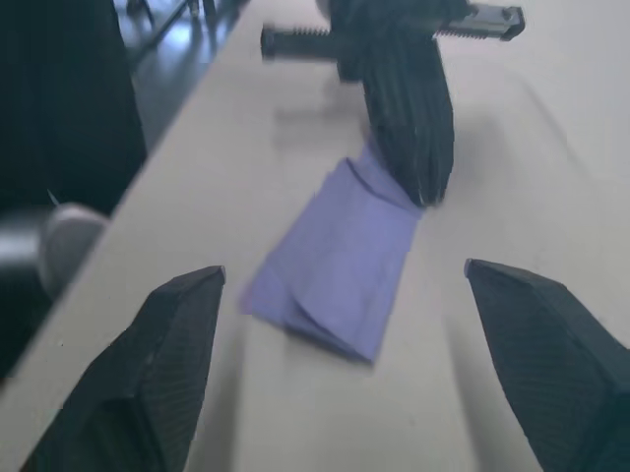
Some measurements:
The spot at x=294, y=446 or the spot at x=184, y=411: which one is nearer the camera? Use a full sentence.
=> Of the spot at x=294, y=446 and the spot at x=184, y=411, the shallower in depth is the spot at x=184, y=411.
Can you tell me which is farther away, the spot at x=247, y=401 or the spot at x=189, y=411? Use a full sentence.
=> Looking at the spot at x=247, y=401 and the spot at x=189, y=411, the one further back is the spot at x=247, y=401.
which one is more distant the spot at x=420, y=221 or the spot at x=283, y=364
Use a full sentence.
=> Comparing the spot at x=420, y=221 with the spot at x=283, y=364, the object at greater depth is the spot at x=420, y=221.
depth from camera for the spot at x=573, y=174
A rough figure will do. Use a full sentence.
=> Looking through the camera, the spot at x=573, y=174 is about 19 cm away.
